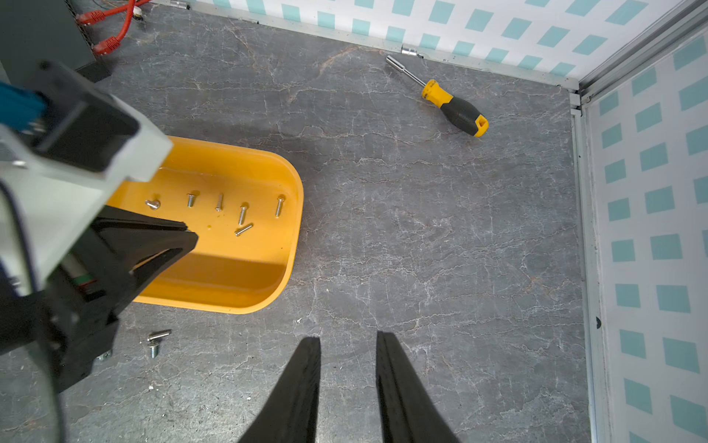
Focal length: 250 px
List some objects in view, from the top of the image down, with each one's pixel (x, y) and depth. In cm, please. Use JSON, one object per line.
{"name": "red cable", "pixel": [90, 18], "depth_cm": 36.7}
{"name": "yellow and black screwdriver", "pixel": [460, 112], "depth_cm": 36.7}
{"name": "yellow plastic tray", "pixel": [244, 206], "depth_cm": 33.4}

